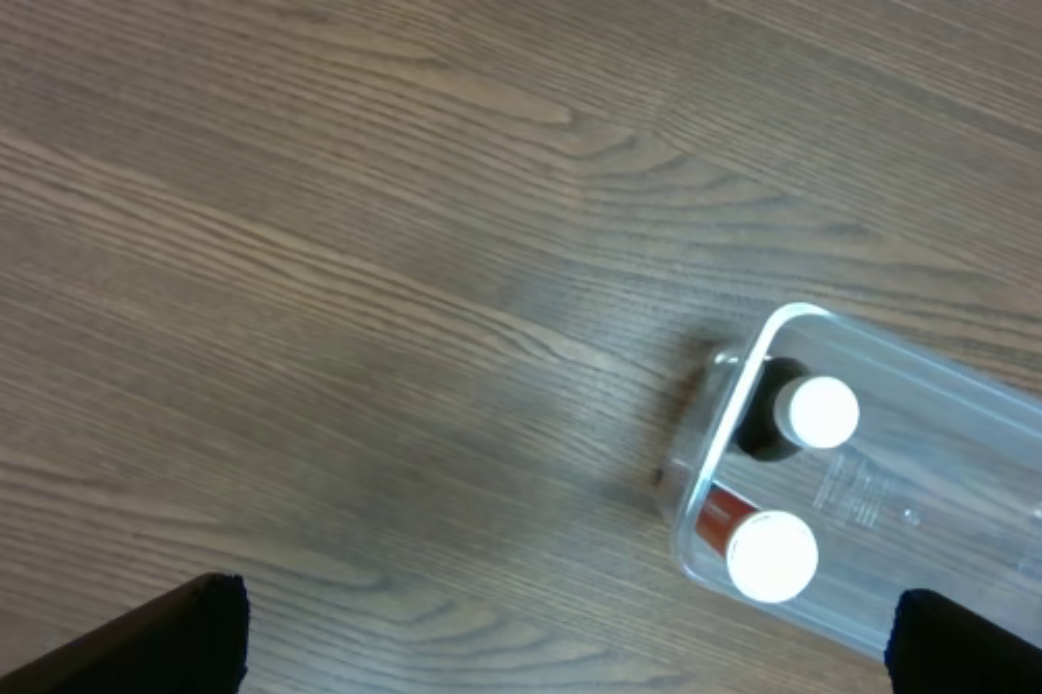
Question: i need to know: does the white cap located at x=773, y=541 go farther from the camera or closer to the camera when it's moved to the container located at x=879, y=489?
Answer: farther

Question: If we moved the container located at x=879, y=489 instead of the camera, which way sideways would it need to go to be horizontally centred in the photo?
Answer: left

Question: To be centred horizontally in the shot, must the white cap located at x=773, y=541 move to the right or to the left?
Answer: left

Question: So the gripper opens to 0.059 meters. Is the white cap located at x=773, y=541 narrow enough for it? True or false?
Answer: true

